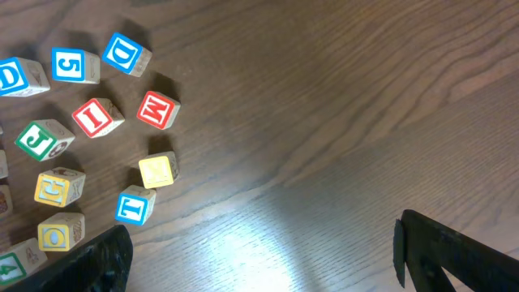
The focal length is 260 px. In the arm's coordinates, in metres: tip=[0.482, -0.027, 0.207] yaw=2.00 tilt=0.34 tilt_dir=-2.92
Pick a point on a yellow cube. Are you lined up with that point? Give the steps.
Yellow cube: at (157, 165)
Where the gripper would land: (244, 157)
Offset right in the image ≈ -0.089 m
Offset up in the image ≈ -0.003 m
Image right, in the arm's axes = (cos(yaw), sin(yaw)) = (cos(2.00), sin(2.00)) = (-0.416, 0.909)
Image up, in the arm's axes = (-sin(yaw), cos(yaw)) = (-0.909, -0.416)
Move = offset right × image right + offset up × image up = -0.089 × (-0.416, 0.909) + (-0.003) × (-0.909, -0.416) = (0.040, -0.080) m
Target = tip + move = (0.482, -0.027) + (0.040, -0.080) = (0.522, -0.107) m
Distance to move = √(0.040² + (-0.080)²) = 0.089 m
Lined up (within 0.02 m)? 0.089 ≥ 0.02, so no
